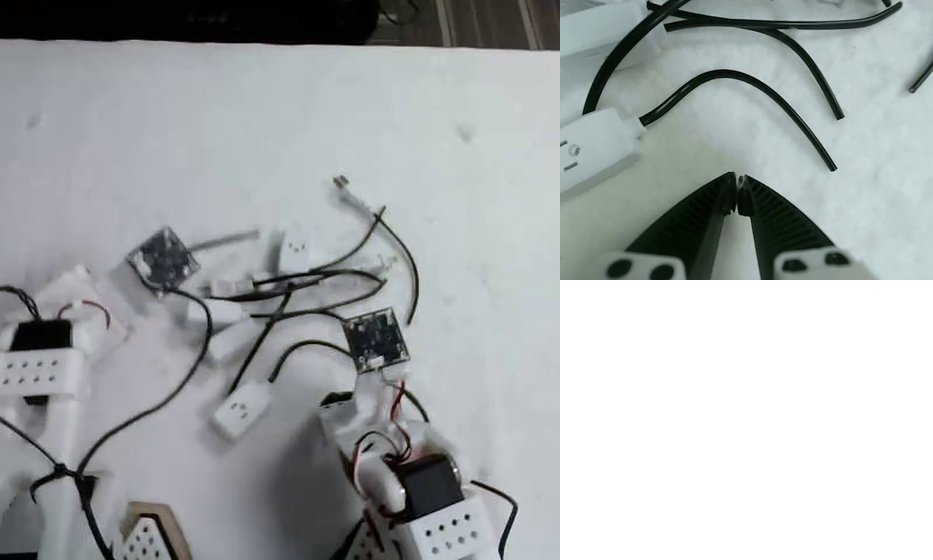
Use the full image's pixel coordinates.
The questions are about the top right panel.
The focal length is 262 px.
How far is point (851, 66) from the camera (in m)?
0.139
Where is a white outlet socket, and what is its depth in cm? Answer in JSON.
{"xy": [592, 148], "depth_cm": 12.4}
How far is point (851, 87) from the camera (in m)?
0.139
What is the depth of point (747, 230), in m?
0.134
